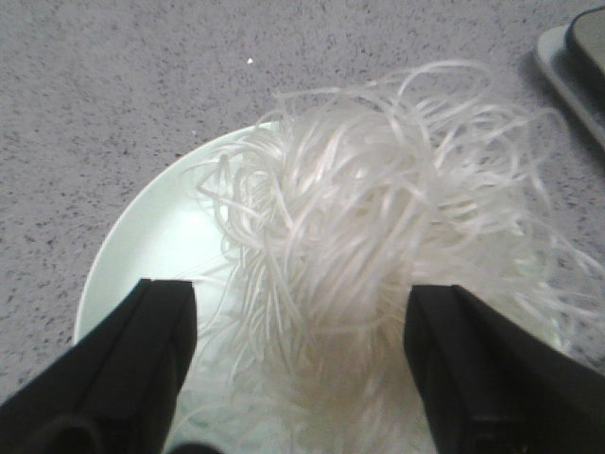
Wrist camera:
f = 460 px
Prompt: camera to pixel [368, 257] distance pls
(in centimetres)
Response: I'd estimate 14.6 centimeters.

Prompt: Compare the depth of pixel [469, 208] and pixel [43, 321]; which is closer to the camera?
Response: That's pixel [469, 208].

Prompt: Need depth of pixel [139, 135] from the camera. (in centimetres)
Response: Estimated at 25.2 centimeters.

Prompt: How far is pixel [327, 182] from where the picture was taken, in centimetres?
Response: Roughly 15.7 centimeters from the viewpoint.

Prompt: How far is pixel [569, 175] from where the picture was taken, in centimetres?
Response: Looks like 23.3 centimeters.

Prompt: Pixel [228, 96] is how far from the camera, in centimetres?
Response: It's about 26.5 centimeters away.

Prompt: Tell me the distance between pixel [327, 182] and pixel [569, 175]. (in centimetres)
Response: Looks like 14.5 centimeters.

